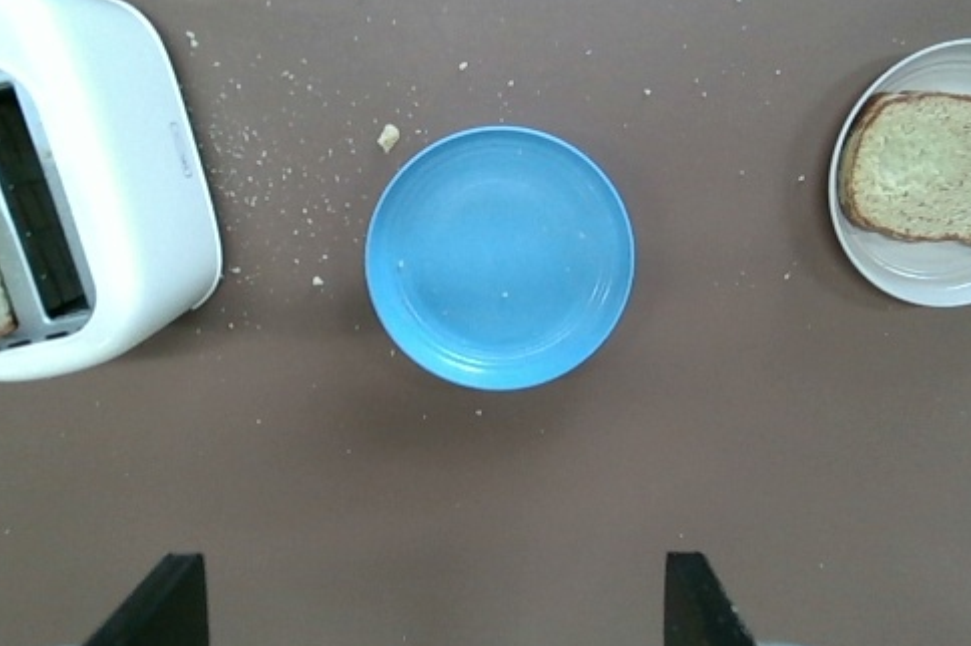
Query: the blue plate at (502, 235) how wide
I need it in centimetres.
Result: Approx. 19.6 cm.
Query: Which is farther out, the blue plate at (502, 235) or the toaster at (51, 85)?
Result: The blue plate.
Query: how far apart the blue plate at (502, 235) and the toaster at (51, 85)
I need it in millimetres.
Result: Approx. 309 mm.
